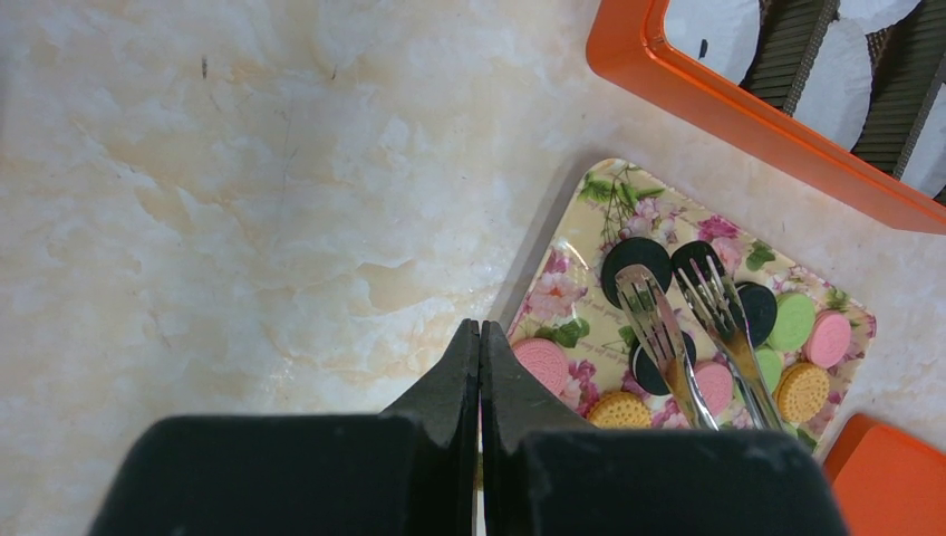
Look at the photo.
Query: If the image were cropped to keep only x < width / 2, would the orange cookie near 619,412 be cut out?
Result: yes
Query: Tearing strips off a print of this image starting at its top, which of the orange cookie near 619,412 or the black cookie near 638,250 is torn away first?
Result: the black cookie
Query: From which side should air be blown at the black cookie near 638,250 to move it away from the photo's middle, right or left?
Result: left
